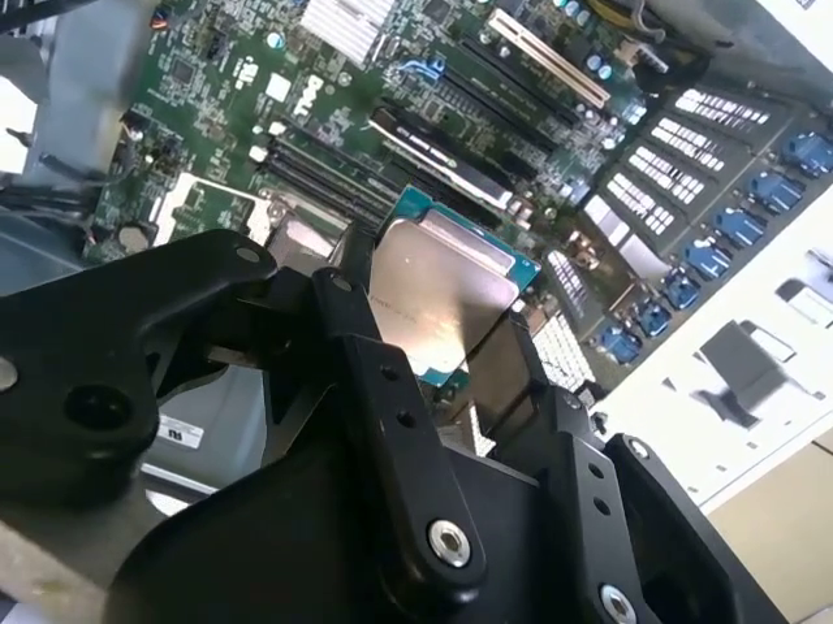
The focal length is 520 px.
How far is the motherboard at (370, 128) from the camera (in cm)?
33.4
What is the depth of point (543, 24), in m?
0.300
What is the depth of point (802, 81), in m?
0.208
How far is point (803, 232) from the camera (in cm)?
21.2
